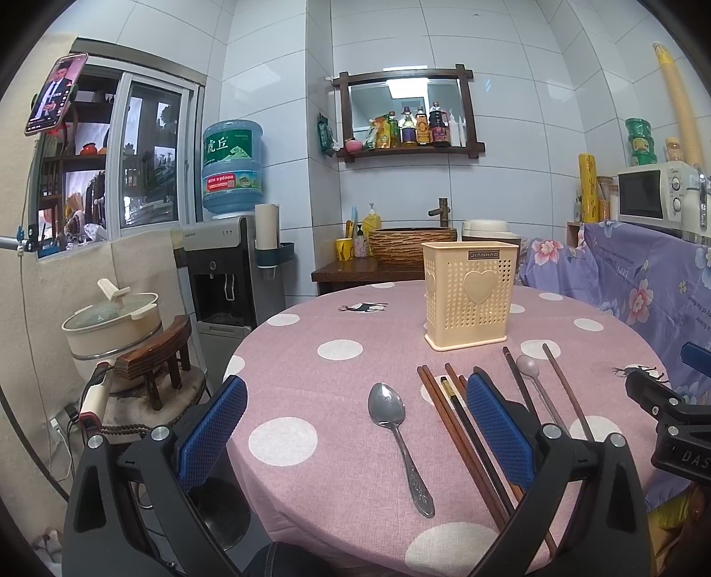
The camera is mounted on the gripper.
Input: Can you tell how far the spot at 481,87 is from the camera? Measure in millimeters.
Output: Approx. 1024 mm.
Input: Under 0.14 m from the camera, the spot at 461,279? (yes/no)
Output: No.
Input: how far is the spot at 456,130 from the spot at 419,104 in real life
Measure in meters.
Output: Approx. 0.271 m.
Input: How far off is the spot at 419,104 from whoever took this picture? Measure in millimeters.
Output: Approx. 1162 mm.
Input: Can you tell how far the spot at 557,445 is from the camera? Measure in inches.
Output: Approx. 2.1 in.
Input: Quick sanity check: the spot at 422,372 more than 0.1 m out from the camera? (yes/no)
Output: Yes.
